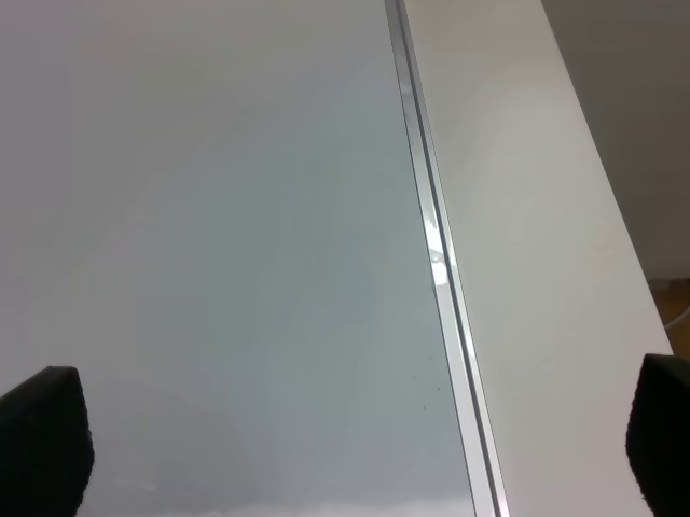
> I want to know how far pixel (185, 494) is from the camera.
14.2 in
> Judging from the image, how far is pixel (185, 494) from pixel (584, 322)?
11.0 in
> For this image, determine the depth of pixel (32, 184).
18.8 in
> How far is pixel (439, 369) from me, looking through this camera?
16.6 in
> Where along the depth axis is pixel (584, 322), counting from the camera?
17.8 in
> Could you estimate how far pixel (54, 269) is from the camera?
17.2 in
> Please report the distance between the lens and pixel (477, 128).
21.9 in
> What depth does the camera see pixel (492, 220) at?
19.6 in
